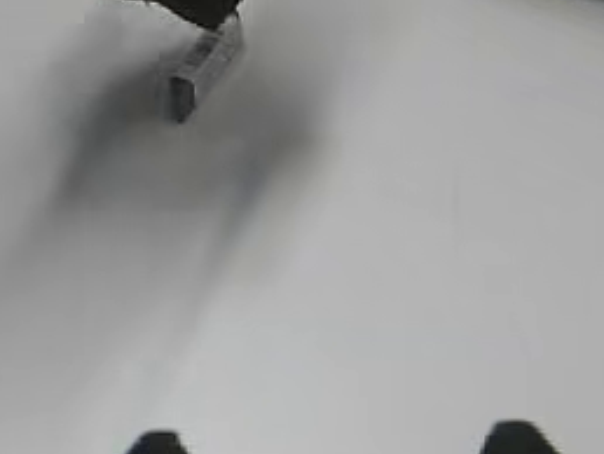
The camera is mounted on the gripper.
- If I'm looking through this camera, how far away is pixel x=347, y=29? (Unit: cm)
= 50.3
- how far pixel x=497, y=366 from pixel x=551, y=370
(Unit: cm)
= 1.8
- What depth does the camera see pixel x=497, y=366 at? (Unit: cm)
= 38.8
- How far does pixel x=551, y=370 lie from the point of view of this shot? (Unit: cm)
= 38.7
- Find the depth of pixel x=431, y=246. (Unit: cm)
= 42.3
